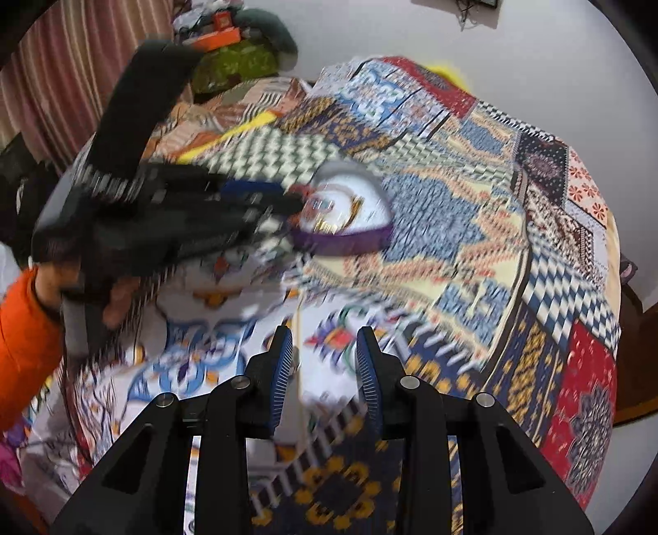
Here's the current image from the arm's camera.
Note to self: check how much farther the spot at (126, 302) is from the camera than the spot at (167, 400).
With the spot at (167, 400) set to zero depth, the spot at (126, 302) sits at 70 millimeters.
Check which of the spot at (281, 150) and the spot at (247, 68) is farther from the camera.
Out of the spot at (281, 150) and the spot at (247, 68), the one further from the camera is the spot at (247, 68).
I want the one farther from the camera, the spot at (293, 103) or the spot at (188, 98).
Comparing how far the spot at (293, 103) and the spot at (188, 98) are from the camera, the farther is the spot at (188, 98).
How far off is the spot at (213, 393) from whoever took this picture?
From where the picture was taken, the spot at (213, 393) is about 70 millimeters away.
